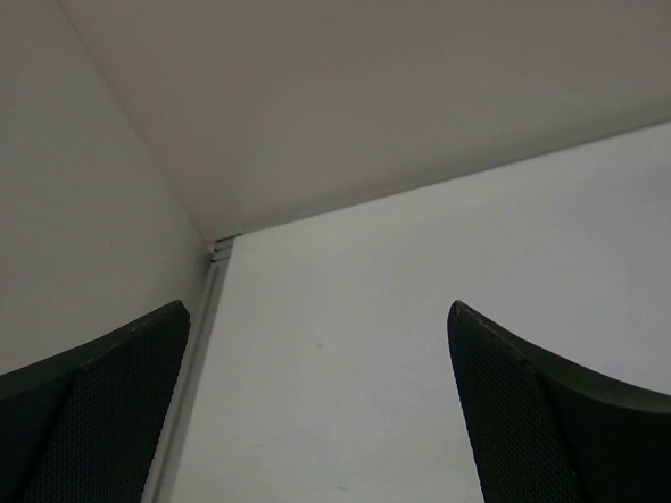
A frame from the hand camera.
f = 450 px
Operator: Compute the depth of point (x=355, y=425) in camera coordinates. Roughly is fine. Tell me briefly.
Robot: Roughly 0.44 m from the viewpoint.
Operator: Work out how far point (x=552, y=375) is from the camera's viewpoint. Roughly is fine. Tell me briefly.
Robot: About 0.08 m from the camera.
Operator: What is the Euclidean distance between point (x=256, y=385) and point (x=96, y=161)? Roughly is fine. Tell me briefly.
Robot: I'd say 0.34 m.
